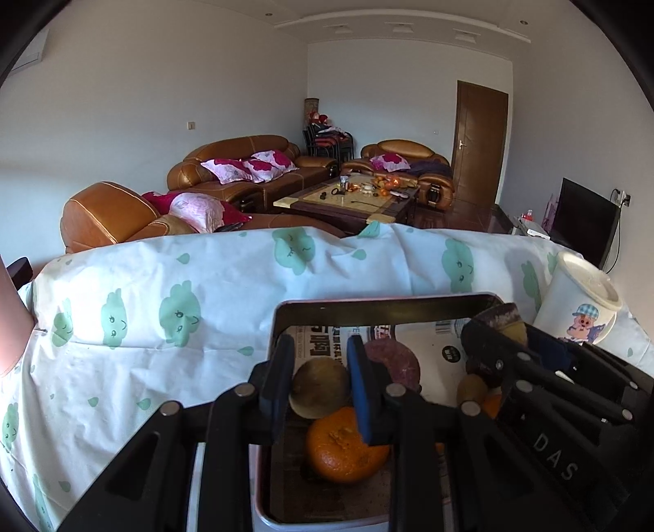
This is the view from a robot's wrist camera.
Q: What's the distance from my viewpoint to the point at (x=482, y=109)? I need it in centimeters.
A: 266cm
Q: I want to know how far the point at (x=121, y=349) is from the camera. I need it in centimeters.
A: 18cm
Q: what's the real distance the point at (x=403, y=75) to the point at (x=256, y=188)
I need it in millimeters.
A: 3257mm
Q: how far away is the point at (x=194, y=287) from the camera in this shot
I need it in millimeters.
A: 209mm
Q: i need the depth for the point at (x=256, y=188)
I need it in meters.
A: 2.03m
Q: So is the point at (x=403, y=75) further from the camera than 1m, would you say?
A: Yes
